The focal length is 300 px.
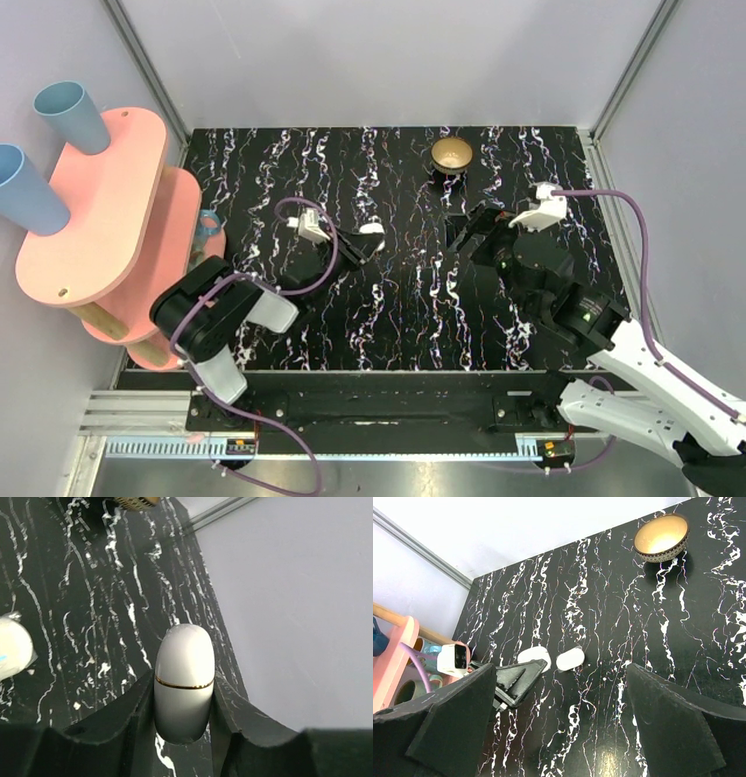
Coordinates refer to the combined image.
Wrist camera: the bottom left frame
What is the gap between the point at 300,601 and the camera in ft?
2.36

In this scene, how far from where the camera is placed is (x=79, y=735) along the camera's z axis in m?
0.04

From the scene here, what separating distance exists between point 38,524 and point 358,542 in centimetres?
67.2

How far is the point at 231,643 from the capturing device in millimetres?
732

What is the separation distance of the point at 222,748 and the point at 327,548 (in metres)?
0.74

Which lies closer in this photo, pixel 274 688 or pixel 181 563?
pixel 181 563

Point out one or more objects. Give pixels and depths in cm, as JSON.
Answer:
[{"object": "charging case", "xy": [185, 655], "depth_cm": 10.9}]

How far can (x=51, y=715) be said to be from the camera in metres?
0.23

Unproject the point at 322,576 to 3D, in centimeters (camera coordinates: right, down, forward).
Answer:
(32.3, -14.4, 70.0)

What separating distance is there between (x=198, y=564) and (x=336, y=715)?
18.70 inches

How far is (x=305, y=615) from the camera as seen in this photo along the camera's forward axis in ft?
2.33

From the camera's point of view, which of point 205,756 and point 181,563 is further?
point 181,563

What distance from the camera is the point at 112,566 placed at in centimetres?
37.2

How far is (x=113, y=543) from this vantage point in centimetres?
39.3

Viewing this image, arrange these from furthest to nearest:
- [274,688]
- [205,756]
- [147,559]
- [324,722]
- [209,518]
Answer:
[209,518]
[274,688]
[324,722]
[147,559]
[205,756]

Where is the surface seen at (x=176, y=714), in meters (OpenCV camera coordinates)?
(-0.004, 0.029, 0.110)

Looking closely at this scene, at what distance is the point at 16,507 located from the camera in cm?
26.4

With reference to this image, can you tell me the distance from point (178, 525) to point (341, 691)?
1.742 ft
